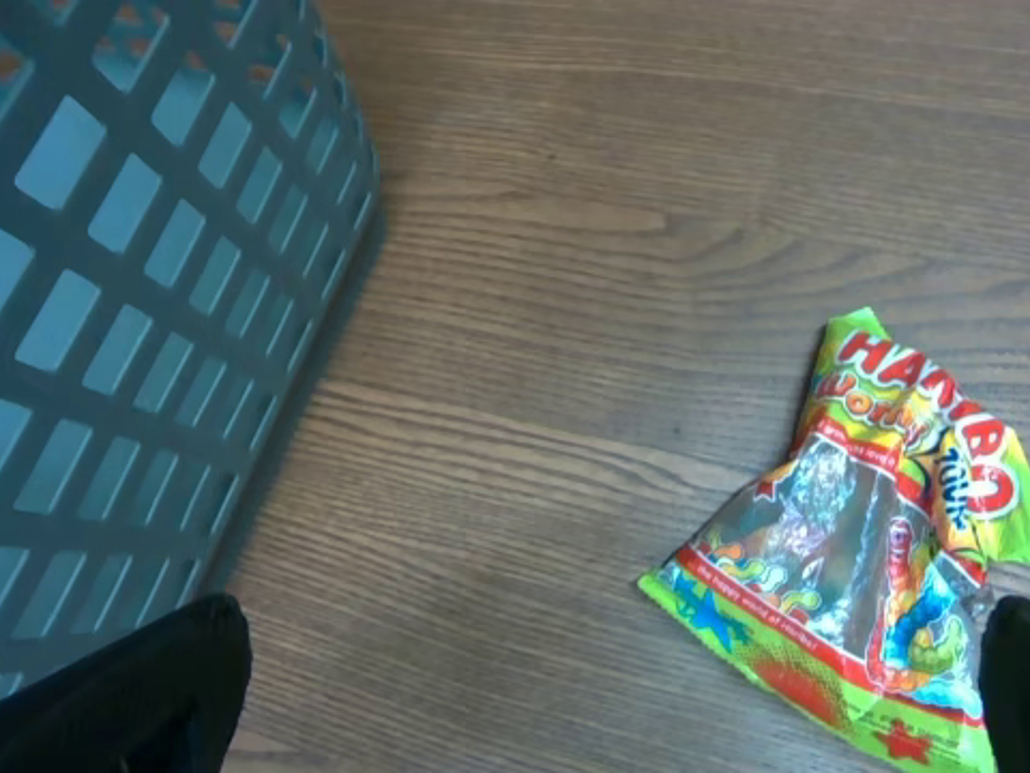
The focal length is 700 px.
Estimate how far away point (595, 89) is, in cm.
39.2
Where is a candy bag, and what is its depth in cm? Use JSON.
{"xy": [825, 582], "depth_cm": 26.5}
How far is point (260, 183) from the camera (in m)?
0.244
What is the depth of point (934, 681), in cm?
24.9
